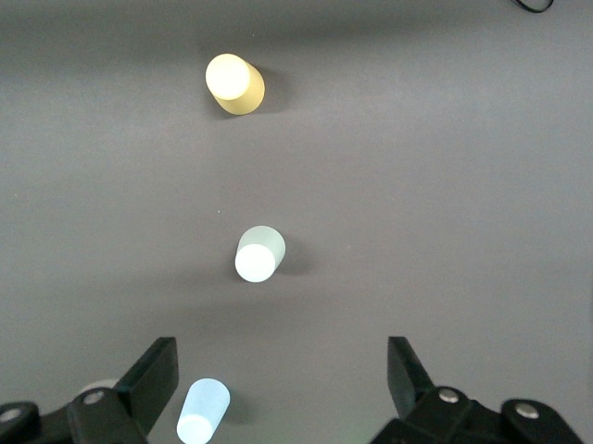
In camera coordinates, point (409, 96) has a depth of 21.1 inches.
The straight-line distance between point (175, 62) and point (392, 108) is 13.1 inches.
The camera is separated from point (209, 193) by 22.4 inches.
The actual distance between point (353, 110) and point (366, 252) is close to 8.8 inches.
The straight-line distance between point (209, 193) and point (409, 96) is 13.4 inches.
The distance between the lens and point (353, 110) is 21.3 inches.
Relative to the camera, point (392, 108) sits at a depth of 21.2 inches.
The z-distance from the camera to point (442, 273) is 23.1 inches.
